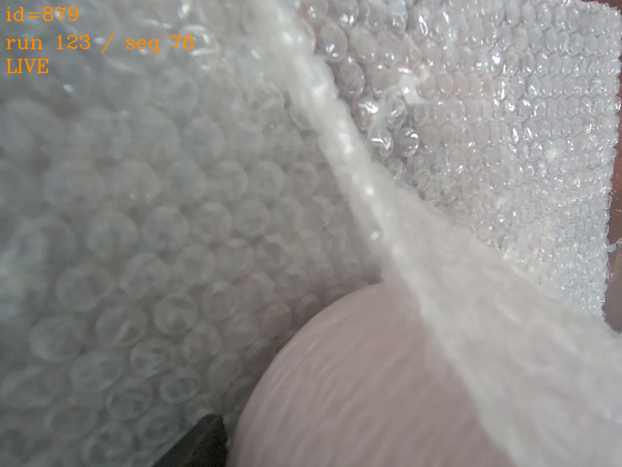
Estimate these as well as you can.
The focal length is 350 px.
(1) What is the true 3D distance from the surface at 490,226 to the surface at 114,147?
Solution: 14.3 centimeters
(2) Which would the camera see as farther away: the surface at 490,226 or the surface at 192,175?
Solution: the surface at 490,226
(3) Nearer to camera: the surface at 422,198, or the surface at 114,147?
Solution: the surface at 114,147
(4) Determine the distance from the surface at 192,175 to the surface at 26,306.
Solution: 4.3 centimeters
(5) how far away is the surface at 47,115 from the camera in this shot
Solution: 8.3 centimeters
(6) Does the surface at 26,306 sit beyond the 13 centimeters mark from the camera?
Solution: no
